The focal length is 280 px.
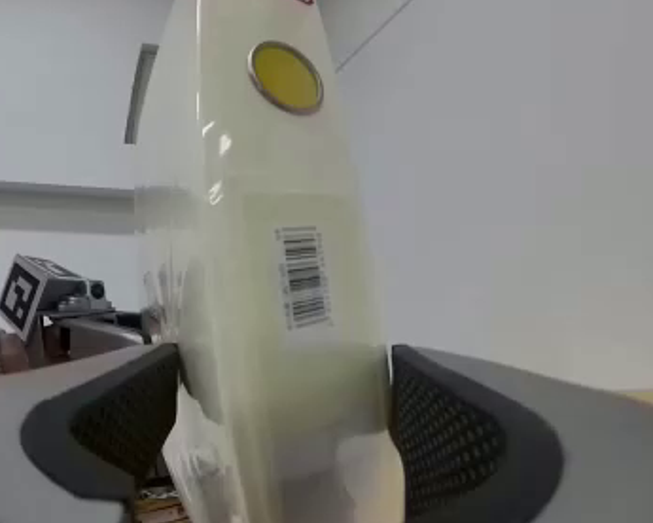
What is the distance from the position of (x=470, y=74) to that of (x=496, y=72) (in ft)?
0.287

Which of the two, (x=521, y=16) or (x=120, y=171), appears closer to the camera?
(x=521, y=16)

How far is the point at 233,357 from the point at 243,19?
11.8cm

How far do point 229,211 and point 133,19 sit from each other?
1.546m

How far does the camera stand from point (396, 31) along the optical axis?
0.902 m

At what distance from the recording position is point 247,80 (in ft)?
0.270

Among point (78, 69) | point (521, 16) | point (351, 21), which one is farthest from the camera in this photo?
point (351, 21)

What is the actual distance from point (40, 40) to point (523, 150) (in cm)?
180.9

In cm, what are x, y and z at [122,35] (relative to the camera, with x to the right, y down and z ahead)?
(-88.8, -96.5, 80.0)

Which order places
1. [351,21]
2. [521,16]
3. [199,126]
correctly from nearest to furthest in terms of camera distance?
[199,126]
[521,16]
[351,21]

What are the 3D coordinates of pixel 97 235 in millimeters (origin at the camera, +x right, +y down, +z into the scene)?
(-874, -60, 895)

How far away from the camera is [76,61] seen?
2.297ft

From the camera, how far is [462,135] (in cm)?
80.6

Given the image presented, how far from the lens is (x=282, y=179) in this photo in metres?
0.090

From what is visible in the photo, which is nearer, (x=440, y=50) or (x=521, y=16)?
(x=521, y=16)

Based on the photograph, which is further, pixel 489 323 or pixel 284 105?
pixel 489 323

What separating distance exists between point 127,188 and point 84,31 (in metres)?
0.787

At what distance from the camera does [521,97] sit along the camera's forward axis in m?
0.647

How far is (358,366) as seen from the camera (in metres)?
0.102

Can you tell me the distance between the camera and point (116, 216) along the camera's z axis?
938 millimetres

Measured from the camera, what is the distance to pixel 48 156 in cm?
68.1

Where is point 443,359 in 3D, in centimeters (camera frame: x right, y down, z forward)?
(4.0, 3.4, 9.7)
